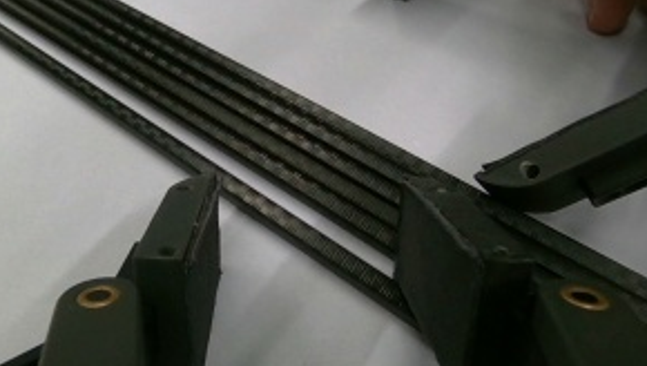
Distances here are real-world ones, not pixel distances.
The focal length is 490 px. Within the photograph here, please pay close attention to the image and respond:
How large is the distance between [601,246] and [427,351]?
0.185ft

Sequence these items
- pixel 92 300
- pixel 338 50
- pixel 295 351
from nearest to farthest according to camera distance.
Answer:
pixel 92 300
pixel 295 351
pixel 338 50

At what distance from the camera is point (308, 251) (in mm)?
113

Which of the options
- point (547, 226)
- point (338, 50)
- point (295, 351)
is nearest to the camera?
point (295, 351)

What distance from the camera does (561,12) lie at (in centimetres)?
17.9

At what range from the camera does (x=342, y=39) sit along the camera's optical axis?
154 mm

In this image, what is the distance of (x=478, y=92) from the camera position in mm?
152

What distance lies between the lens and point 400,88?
148 mm

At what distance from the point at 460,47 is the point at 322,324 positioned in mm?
102

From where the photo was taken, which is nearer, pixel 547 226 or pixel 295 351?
pixel 295 351

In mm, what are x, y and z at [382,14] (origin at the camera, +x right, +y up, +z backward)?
(19, 56, -164)

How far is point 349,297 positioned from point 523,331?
4.6cm

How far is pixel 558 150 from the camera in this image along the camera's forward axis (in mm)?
107

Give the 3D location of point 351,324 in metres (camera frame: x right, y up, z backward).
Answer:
(0.006, -0.031, -0.108)

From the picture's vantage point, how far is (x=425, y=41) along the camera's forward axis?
0.160m

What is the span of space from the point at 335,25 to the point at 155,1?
5.8 cm

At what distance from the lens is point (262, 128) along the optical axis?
127 millimetres

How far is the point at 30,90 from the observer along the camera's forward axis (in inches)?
4.86

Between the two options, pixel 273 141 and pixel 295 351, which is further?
pixel 273 141

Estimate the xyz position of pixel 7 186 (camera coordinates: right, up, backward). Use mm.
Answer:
(-76, -1, -108)

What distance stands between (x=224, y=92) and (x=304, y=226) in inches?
1.78

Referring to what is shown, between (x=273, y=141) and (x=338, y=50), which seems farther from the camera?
(x=338, y=50)
